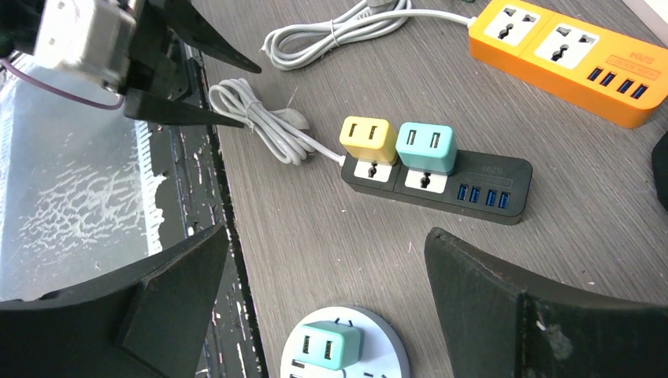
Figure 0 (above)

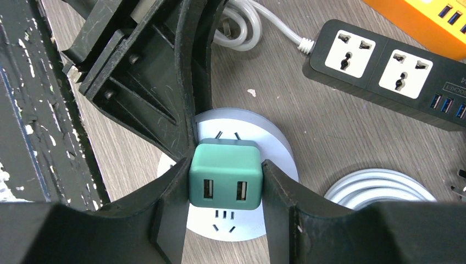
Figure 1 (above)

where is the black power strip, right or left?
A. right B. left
A
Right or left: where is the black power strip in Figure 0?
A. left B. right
B
